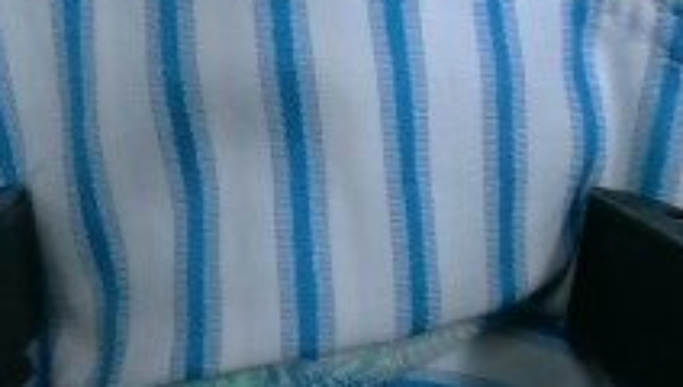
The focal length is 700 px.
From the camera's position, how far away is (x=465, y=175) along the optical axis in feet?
0.291

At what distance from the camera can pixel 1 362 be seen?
7.4 centimetres

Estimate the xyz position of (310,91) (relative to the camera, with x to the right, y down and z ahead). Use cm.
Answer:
(-0.4, -1.2, 8.4)

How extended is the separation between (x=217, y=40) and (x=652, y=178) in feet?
0.187

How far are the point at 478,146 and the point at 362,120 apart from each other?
1.5 centimetres

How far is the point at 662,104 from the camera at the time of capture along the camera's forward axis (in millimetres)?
93

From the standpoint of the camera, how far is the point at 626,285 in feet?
0.284

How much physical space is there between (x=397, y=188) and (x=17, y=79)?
1.90 inches

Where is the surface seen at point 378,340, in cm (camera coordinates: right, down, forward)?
(0.4, 1.8, 8.9)

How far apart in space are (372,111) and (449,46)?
12 millimetres

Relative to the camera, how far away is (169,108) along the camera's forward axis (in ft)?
0.269

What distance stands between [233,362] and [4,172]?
37 millimetres

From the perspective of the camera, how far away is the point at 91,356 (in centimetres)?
8.4

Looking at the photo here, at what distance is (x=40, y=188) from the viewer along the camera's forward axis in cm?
8.2

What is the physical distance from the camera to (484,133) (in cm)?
8.8

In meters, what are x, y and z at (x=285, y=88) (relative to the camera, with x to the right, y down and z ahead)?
(-0.007, -0.013, 0.083)

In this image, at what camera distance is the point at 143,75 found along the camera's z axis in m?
0.081

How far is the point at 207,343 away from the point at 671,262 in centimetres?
5.3
